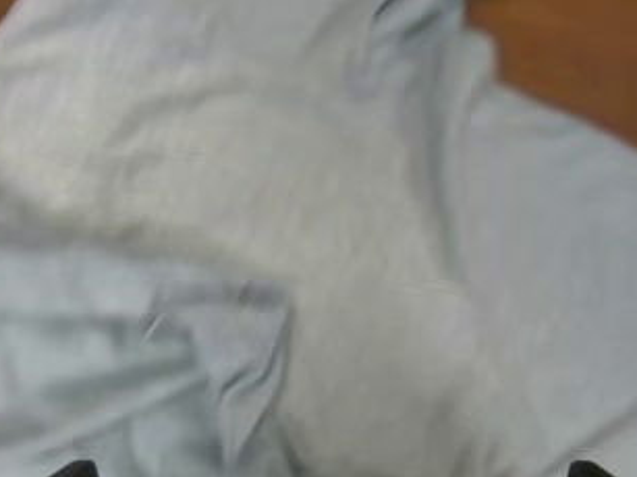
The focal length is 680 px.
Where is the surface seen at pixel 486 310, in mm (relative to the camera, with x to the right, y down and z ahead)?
(79, 34, 315)

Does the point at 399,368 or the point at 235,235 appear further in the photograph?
the point at 399,368

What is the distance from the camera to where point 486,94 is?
1.094 feet

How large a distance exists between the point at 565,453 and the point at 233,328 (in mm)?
178

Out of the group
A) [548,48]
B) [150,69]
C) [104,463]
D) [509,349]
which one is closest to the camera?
[104,463]

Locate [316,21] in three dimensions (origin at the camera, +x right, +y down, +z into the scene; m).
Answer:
(-0.001, -0.096, 0.301)

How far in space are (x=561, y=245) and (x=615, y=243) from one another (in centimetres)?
3.8

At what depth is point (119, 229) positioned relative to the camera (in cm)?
25.5

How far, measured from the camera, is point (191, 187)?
0.880ft

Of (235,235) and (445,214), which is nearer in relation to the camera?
(235,235)

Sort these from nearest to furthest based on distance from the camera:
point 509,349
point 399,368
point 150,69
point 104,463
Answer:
point 104,463, point 150,69, point 399,368, point 509,349

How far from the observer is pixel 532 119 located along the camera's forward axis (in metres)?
0.343

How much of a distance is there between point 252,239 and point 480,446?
14.2 cm

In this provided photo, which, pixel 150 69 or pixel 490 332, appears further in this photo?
pixel 490 332

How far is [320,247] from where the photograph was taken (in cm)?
28.6

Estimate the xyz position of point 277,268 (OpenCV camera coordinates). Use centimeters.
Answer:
(-1.7, 1.2, 27.7)

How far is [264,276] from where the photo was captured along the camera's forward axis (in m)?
0.275

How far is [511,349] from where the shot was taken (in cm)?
31.8

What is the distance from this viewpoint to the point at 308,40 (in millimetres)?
298

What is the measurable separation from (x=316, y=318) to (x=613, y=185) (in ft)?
0.620

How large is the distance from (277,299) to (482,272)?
104mm

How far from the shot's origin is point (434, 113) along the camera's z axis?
1.049 ft

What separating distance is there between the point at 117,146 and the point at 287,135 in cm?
7.0
